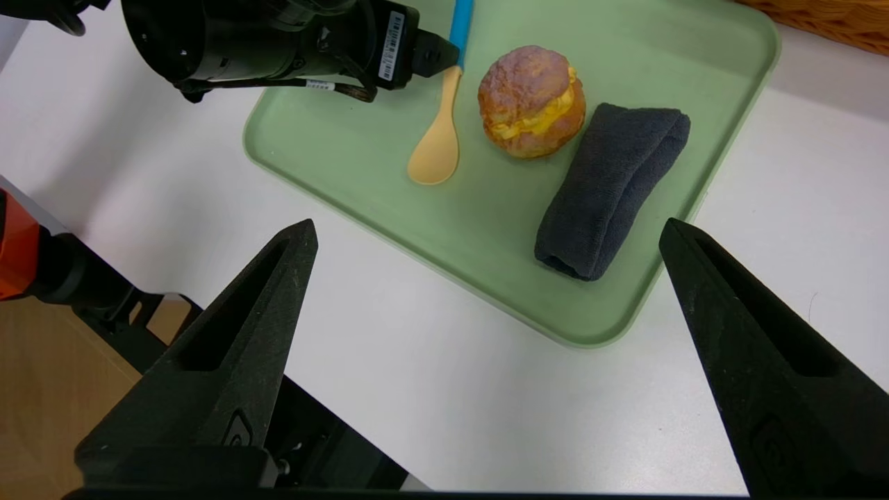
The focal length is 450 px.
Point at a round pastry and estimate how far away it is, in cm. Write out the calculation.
Position in the image: (532, 101)
Endpoints: (519, 47), (544, 155)
Span in pixels = √((544 − 519)² + (155 − 47)²) = 111 px
Physical span ≈ 7.6 cm
Distance = focal length × physical span / span in pixels = 450 × 7.6 / 111 = 30.8 cm
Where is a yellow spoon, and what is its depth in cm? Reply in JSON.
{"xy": [433, 162], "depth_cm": 37.1}
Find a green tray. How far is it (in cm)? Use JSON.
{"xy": [680, 54], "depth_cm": 33.3}
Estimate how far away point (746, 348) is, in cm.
7.9
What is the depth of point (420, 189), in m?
0.374
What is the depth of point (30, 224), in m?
0.469
